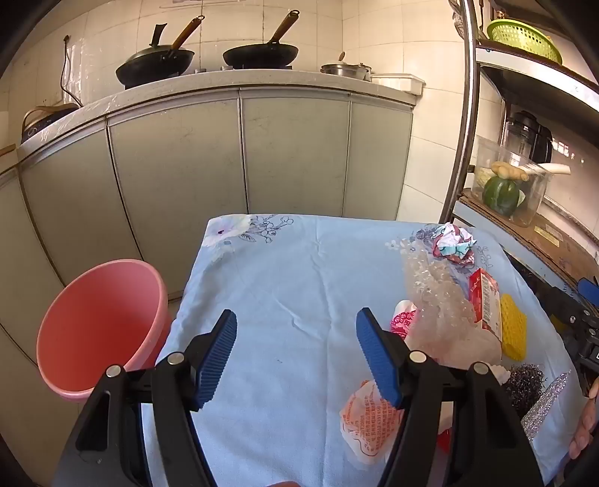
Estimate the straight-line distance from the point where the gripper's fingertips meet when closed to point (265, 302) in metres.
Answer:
0.115

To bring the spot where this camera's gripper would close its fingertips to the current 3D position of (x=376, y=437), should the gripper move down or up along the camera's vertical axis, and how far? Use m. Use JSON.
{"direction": "down", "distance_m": 0.070}

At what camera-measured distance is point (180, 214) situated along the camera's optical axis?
2.127 feet

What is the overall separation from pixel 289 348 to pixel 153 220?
0.636 metres

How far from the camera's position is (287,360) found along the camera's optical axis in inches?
7.31

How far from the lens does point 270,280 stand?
267 millimetres

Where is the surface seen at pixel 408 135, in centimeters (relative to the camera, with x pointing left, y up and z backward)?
(-51.5, 55.0, -88.1)

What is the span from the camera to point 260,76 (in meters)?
0.508

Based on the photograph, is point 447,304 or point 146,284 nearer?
point 447,304

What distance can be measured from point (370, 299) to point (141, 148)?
2.172 feet

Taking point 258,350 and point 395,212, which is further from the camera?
point 395,212

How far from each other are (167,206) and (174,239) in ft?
0.390

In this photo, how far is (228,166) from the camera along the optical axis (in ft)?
2.102

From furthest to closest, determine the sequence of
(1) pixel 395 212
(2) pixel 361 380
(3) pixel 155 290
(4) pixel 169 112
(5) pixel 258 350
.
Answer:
1. (1) pixel 395 212
2. (4) pixel 169 112
3. (3) pixel 155 290
4. (5) pixel 258 350
5. (2) pixel 361 380

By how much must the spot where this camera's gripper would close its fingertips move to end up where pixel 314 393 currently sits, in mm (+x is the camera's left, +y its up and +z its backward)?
(-14, -76, -30)

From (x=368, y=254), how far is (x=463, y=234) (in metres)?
0.154

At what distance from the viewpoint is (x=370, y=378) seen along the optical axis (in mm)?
169

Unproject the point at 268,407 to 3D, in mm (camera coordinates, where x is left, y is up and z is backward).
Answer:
(22, -118, -149)

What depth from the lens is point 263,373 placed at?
0.174 metres

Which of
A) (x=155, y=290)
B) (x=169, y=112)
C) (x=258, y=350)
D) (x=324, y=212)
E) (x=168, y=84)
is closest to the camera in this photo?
(x=258, y=350)

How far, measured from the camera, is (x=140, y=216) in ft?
1.908

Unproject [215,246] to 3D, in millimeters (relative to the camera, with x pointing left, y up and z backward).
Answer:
(114, 11, -307)

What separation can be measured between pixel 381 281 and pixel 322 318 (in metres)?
0.094

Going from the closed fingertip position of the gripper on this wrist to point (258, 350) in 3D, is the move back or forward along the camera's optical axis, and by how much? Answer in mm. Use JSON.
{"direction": "forward", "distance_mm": 62}

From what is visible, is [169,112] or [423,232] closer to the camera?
[423,232]

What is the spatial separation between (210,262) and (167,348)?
0.408 feet

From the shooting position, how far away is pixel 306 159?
2.439 ft
